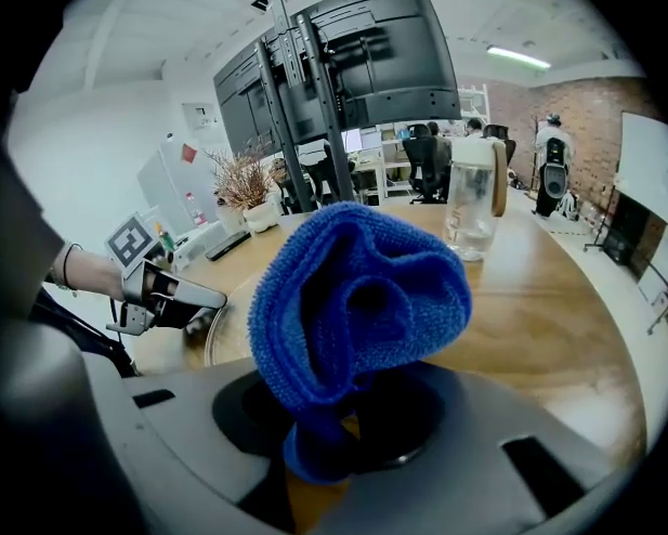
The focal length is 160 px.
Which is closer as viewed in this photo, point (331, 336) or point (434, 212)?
point (331, 336)

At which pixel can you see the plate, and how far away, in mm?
(220, 317), 216 mm

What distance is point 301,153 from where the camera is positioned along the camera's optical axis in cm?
148.4

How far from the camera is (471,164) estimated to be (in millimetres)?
133

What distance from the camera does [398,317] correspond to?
0.207ft

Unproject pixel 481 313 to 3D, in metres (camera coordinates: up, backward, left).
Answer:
(-0.049, -0.134, -0.155)

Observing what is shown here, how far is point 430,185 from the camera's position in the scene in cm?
168.5

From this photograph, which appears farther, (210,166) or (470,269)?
(210,166)

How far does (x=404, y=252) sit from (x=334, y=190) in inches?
76.69

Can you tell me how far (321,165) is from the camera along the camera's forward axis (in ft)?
5.35

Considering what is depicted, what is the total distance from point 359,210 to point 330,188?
195.0 centimetres

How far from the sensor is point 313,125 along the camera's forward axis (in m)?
0.54

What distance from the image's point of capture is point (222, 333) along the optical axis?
19.1cm

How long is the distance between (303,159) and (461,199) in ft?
5.86

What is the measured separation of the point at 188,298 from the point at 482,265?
1.351ft

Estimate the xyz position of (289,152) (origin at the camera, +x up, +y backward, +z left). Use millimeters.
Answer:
(470, -575, 181)

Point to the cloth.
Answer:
[354,296]

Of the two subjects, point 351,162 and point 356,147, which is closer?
point 351,162

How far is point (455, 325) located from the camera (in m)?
0.06
